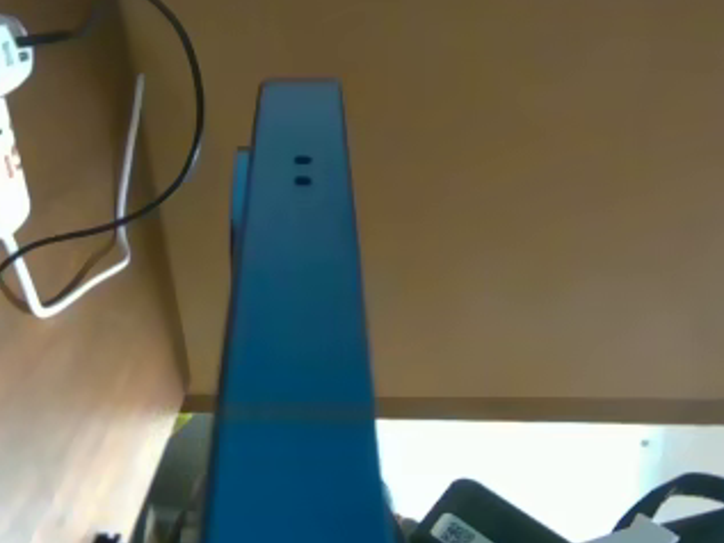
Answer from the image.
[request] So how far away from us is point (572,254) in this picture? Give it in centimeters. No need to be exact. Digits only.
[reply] 91
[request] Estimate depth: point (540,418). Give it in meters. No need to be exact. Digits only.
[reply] 1.01
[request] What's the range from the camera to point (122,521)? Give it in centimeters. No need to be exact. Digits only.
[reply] 77
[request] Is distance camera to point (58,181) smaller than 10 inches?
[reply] no
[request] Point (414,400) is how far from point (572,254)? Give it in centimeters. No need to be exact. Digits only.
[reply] 28
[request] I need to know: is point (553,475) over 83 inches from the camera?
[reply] yes
